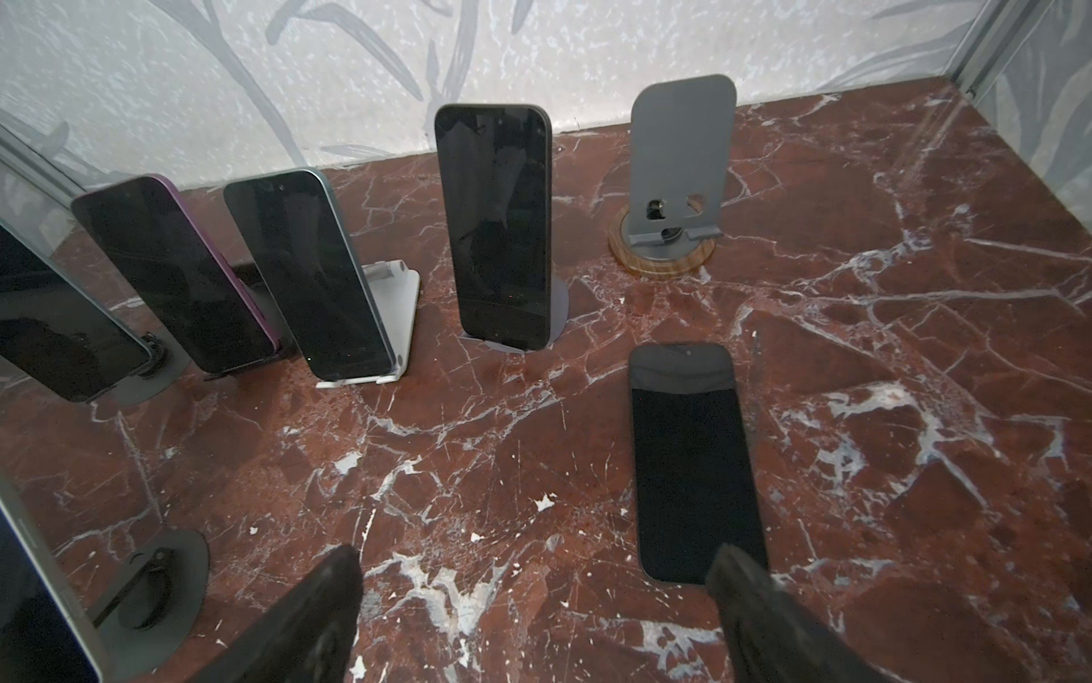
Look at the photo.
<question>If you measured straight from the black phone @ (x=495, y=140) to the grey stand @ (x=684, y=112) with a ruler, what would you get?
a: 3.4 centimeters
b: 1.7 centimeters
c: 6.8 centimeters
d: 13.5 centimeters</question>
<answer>d</answer>
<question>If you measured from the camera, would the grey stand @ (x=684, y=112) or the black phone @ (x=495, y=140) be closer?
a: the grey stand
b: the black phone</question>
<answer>b</answer>
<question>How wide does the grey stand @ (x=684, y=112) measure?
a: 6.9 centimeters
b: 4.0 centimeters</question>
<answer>a</answer>
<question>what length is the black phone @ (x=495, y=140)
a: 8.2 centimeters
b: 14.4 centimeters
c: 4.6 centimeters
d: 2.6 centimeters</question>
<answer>b</answer>
